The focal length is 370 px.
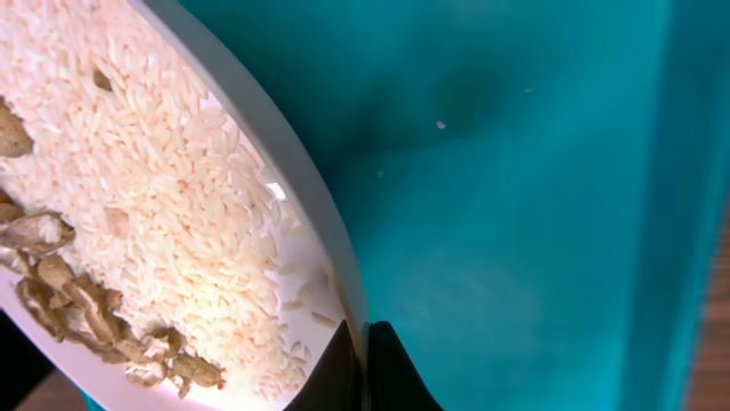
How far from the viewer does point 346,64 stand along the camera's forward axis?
13.9cm

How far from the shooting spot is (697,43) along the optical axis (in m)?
0.111

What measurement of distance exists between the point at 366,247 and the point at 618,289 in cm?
10.3

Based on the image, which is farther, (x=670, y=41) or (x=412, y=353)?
(x=412, y=353)

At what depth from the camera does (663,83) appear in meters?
0.119

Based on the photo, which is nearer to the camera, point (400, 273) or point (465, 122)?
point (465, 122)

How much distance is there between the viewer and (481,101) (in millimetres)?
133

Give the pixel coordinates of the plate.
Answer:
(306, 265)

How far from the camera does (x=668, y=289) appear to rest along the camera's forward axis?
13.3 centimetres

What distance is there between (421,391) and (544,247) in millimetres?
107

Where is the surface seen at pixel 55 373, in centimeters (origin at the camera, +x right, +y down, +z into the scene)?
(-20.3, 10.9, 24.0)

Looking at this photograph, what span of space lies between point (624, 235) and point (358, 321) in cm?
11.7

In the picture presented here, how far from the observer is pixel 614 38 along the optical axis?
11.8cm

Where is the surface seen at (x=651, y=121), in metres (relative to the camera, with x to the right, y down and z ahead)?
(0.097, -0.029, 0.124)

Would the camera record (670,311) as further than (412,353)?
No

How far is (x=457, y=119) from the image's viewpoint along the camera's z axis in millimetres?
137

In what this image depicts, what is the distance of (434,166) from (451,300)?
0.200ft

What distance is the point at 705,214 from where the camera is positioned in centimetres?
11.9
